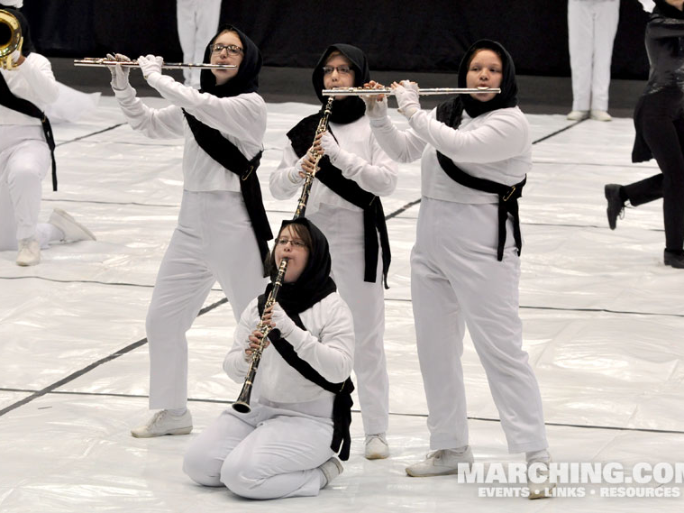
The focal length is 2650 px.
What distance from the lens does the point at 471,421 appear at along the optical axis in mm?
10297

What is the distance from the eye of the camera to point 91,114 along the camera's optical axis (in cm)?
2483

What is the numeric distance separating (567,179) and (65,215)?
513 cm

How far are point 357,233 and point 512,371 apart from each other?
1132 mm

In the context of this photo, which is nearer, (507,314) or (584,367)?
(507,314)

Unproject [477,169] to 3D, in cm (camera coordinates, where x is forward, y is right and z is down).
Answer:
(880, 45, -29)

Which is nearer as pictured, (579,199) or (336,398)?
(336,398)

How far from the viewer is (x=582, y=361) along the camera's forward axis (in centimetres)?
1183

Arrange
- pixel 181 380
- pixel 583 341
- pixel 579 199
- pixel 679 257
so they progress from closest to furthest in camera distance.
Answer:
1. pixel 181 380
2. pixel 583 341
3. pixel 679 257
4. pixel 579 199

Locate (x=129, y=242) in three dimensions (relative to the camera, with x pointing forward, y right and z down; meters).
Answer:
(16.19, -1.30, -0.08)

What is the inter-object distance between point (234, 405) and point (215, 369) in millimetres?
3437

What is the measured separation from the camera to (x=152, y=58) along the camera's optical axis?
10031 millimetres

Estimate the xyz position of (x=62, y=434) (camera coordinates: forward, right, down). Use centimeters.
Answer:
(989, -104, 66)

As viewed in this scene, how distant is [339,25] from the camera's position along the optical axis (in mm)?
28891

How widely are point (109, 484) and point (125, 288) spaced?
5460 mm

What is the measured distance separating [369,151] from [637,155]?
240 inches

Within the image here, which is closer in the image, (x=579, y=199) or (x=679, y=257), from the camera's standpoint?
(x=679, y=257)

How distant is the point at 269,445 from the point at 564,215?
9.43 meters

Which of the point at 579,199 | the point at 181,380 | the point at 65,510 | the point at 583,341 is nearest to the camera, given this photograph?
the point at 65,510

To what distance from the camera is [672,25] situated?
14.6 metres

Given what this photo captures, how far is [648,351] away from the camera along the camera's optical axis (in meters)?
12.1

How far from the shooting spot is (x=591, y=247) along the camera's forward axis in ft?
53.0

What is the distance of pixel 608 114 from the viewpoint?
83.9 feet
